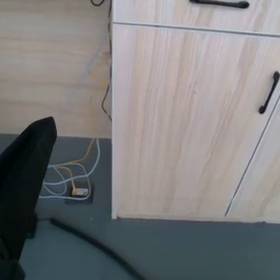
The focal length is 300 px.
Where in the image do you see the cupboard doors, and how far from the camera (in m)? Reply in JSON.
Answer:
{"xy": [205, 125], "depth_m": 0.860}

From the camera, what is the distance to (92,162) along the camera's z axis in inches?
55.51

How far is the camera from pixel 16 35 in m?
1.188

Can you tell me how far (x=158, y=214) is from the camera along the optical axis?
1.182m

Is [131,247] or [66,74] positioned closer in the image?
[131,247]

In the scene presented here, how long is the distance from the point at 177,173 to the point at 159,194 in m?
0.133

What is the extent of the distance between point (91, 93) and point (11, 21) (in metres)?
0.425

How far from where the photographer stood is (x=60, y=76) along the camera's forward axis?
1.316 m

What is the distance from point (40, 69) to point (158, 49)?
764 millimetres

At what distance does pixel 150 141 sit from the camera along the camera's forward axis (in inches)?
35.63

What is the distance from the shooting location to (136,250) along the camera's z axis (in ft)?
3.752

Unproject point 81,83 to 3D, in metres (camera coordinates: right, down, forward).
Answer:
(-0.259, -0.252, 1.339)

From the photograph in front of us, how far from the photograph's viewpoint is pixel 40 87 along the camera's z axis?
1359 mm

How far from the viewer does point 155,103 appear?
2.644 ft

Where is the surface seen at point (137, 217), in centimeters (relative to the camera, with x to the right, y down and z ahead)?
(-0.9, 30.7, 119.7)

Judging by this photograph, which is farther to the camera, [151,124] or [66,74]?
[66,74]

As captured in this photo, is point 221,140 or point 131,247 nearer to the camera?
point 221,140

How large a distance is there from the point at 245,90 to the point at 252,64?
7.7 centimetres
